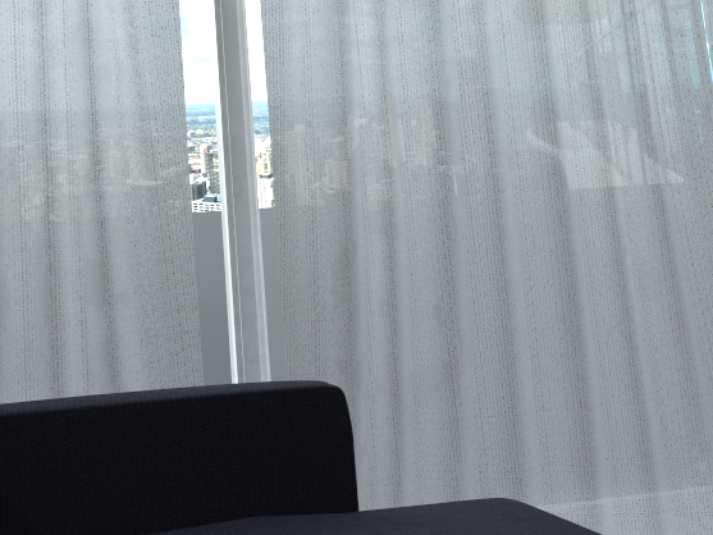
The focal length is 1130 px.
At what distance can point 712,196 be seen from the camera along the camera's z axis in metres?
2.76

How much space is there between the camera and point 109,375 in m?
2.46

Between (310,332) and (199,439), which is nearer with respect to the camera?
(199,439)

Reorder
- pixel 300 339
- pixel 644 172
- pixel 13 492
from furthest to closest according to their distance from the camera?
1. pixel 644 172
2. pixel 300 339
3. pixel 13 492

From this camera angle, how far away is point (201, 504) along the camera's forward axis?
187 cm

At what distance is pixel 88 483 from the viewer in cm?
183

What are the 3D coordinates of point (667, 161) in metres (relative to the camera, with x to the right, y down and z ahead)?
(0.76, -0.26, 2.78)

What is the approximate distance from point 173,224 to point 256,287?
0.25 m

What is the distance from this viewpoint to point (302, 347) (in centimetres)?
254

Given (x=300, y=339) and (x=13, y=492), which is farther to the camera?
(x=300, y=339)

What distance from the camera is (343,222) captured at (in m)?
2.52

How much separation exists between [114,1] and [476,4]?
855mm

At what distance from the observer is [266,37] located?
254 cm

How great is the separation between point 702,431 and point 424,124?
37.2 inches

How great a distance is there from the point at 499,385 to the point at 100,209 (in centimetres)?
97

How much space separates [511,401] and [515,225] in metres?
0.40

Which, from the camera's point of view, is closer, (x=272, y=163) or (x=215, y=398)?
(x=215, y=398)

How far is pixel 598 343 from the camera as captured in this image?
8.90 feet

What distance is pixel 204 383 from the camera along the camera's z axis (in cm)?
263

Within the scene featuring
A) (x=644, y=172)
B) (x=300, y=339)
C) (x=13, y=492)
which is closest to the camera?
(x=13, y=492)

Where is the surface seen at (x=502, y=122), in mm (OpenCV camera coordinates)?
(348, -345, 2685)

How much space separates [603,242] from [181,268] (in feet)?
3.24

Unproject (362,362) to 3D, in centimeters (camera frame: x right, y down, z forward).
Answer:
(1, 21, 256)
